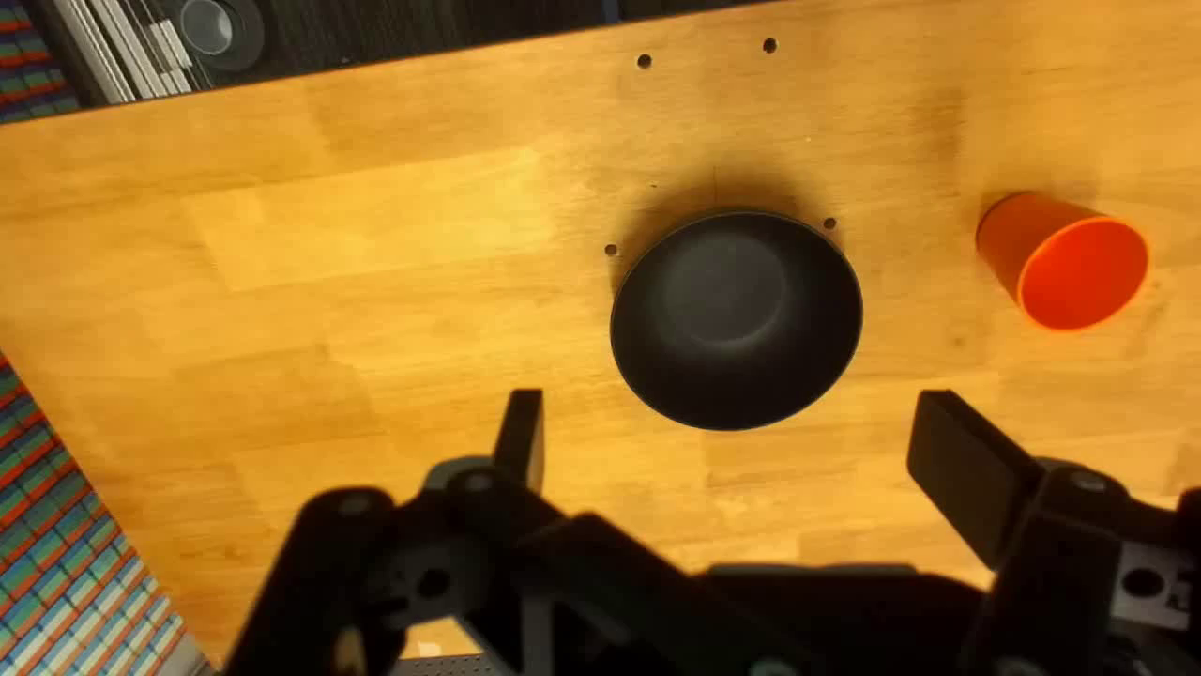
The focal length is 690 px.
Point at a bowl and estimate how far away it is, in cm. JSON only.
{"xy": [737, 320], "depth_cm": 54.1}
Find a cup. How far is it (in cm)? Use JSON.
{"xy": [1061, 263], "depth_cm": 48.6}
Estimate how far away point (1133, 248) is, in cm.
43.2
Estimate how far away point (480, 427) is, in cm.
60.4
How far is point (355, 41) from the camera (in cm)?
112.8
